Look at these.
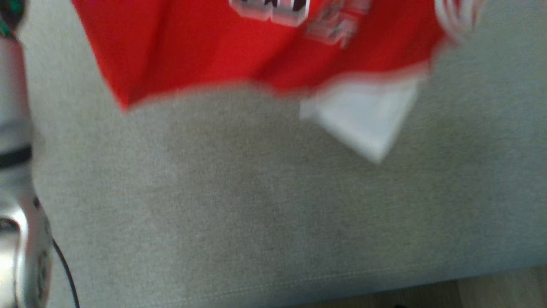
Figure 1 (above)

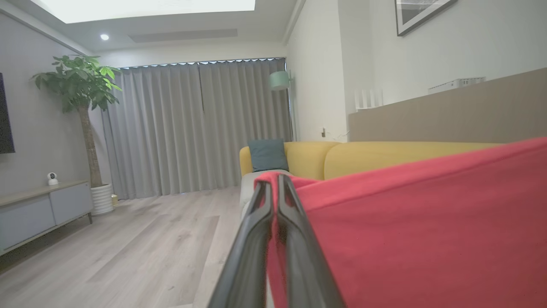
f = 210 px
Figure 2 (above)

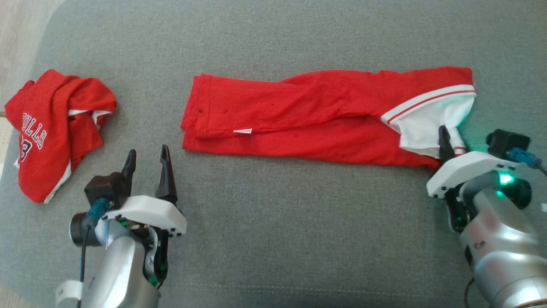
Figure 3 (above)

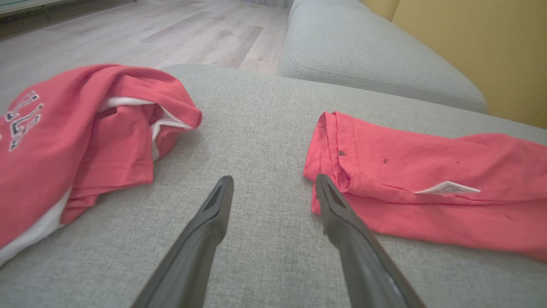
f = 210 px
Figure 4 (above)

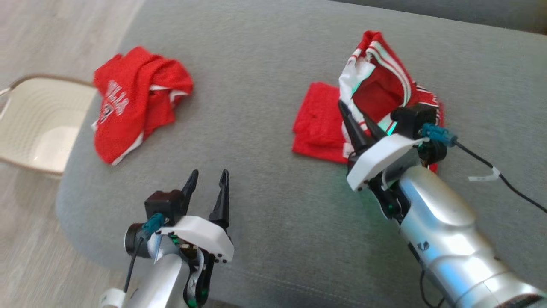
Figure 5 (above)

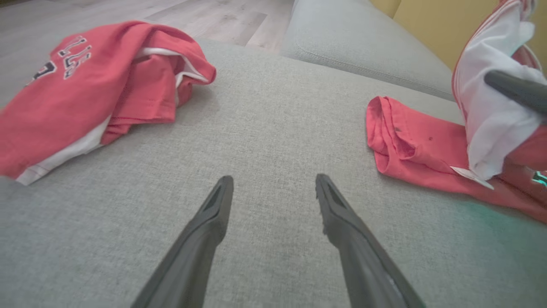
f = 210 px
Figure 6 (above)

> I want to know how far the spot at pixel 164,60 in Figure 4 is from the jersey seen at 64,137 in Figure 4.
About 4.4ft, straight-line.
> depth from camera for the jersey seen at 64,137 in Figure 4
0.4ft, roughly.
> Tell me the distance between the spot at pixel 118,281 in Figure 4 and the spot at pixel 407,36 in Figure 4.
3.7ft or so.
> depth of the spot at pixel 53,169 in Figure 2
The spot at pixel 53,169 in Figure 2 sits about 7.4ft away.
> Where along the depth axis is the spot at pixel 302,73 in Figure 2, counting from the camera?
It's roughly 9.0ft from the lens.
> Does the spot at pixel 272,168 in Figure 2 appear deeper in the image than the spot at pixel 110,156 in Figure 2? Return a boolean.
false
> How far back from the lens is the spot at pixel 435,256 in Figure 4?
About 0.5ft from the camera.
